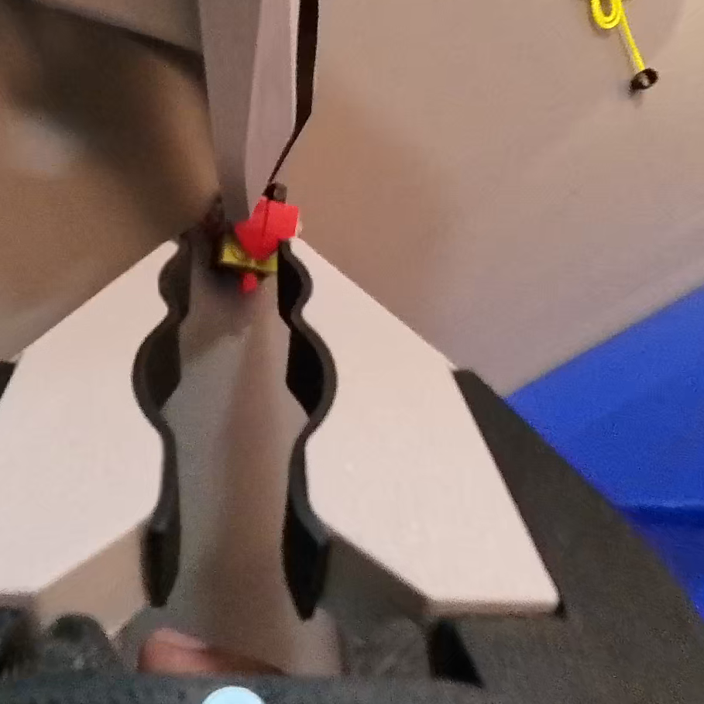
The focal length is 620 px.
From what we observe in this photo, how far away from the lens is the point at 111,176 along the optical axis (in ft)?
0.49

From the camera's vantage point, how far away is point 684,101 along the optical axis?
0.807ft

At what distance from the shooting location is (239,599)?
16.6 centimetres

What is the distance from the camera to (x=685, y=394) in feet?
0.49

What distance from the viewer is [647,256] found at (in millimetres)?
236

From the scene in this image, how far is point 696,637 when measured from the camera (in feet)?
0.23

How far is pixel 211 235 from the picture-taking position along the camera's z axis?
16.1cm
